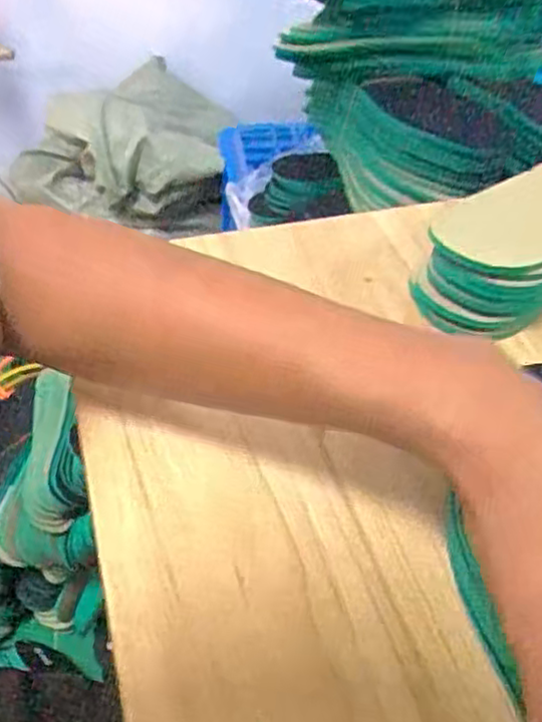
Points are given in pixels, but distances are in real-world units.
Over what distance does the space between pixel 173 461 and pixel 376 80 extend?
2.017ft

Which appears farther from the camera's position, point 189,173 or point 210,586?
point 189,173

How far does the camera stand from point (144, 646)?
0.267 metres

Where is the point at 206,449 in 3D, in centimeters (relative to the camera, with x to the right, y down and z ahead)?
(-3.2, 4.4, 34.2)

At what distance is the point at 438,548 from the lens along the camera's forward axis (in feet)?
1.002

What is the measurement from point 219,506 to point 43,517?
61.4cm

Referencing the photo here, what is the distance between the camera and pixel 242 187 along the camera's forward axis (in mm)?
910

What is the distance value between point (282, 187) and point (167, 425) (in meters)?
0.510

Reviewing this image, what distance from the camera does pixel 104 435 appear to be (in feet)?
1.108

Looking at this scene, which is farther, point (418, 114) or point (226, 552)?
point (418, 114)

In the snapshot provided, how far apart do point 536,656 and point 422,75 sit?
0.736m

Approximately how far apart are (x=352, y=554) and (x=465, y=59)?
0.657 metres

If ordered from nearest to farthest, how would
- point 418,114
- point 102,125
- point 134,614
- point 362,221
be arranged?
point 134,614, point 362,221, point 418,114, point 102,125

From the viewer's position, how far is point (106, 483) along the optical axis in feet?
1.039

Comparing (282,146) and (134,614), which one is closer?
(134,614)

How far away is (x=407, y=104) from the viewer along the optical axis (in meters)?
0.844

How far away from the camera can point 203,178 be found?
47.17 inches

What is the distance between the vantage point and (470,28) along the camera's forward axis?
755 millimetres

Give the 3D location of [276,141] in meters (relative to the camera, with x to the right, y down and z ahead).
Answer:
(0.006, -0.311, 1.025)

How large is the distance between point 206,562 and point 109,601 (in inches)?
1.75

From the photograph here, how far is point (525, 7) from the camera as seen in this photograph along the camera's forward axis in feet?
2.495

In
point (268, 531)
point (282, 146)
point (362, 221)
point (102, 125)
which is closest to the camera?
point (268, 531)

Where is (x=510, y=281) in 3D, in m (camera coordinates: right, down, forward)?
(0.128, -0.042, 0.388)
